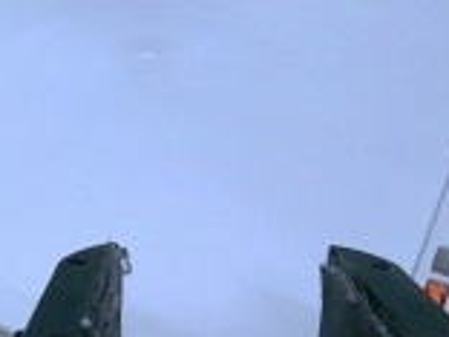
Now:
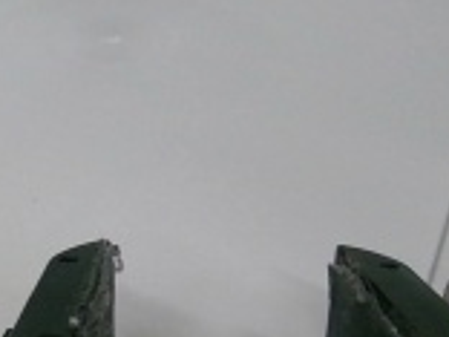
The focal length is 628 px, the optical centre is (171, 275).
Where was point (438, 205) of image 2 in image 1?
[431, 190]
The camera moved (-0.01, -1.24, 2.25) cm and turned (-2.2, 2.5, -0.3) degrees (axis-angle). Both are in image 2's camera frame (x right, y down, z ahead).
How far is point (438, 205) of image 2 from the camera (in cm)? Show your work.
Same point in image 1: (431, 190)
Lens distortion: small
Without the rotation = (431, 190) rotated by (2.2, -2.5, 0.3) degrees = (401, 168)
Parallax in x = 401 − 438 = -37 px
Pixels from centre = 401 − 171 = 230 px
Depth = (focal length × move right − pixels from centre × move ahead) ÷ parallax = (628 × (-0.01) − 230 × 2.25) ÷ (-37) = (-6.28 − 517.5) ÷ (-37) = -523.78 ÷ (-37) = 14.2 cm
